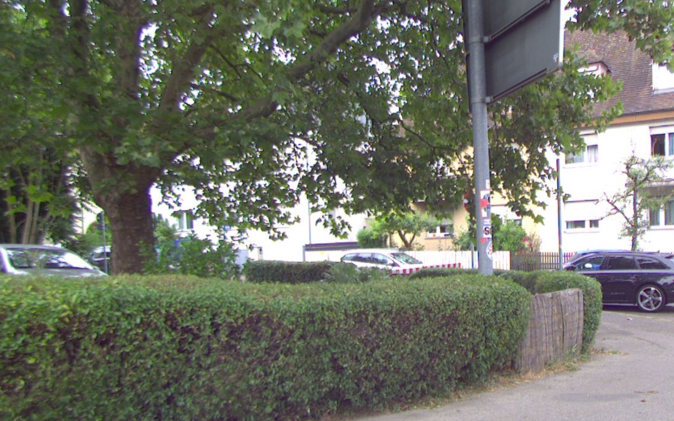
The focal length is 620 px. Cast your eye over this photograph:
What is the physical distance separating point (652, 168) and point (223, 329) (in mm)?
21586

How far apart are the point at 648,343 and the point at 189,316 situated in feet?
23.3

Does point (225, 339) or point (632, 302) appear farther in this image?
point (632, 302)

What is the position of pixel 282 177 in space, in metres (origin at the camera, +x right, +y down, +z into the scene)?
(-1.00, -0.60, 12.47)

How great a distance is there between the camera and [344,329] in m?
4.72

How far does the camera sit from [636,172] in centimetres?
2217

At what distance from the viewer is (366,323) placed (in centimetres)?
475

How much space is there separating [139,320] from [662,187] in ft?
83.6

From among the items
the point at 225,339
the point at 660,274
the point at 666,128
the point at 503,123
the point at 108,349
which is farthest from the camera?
the point at 666,128

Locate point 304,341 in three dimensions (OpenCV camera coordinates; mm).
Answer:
(-236, 939, 4653)

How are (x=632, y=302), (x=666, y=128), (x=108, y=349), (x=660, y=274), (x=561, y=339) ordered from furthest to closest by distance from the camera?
(x=666, y=128) > (x=632, y=302) > (x=660, y=274) > (x=561, y=339) > (x=108, y=349)

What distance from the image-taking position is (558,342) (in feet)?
22.7

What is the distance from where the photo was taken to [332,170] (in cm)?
872

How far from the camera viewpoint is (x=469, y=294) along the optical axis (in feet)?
17.6

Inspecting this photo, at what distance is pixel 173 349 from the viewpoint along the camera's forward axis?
13.9 feet

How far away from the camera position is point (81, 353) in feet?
12.2

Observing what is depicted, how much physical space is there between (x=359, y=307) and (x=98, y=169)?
21.6 feet

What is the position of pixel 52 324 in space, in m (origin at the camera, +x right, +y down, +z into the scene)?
(-1.51, 0.60, 3.60)

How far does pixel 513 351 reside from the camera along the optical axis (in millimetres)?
6372

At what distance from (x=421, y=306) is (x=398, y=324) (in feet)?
0.84

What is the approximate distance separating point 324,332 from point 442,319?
3.83ft

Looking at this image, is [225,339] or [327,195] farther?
[327,195]

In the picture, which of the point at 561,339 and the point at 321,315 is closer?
the point at 321,315
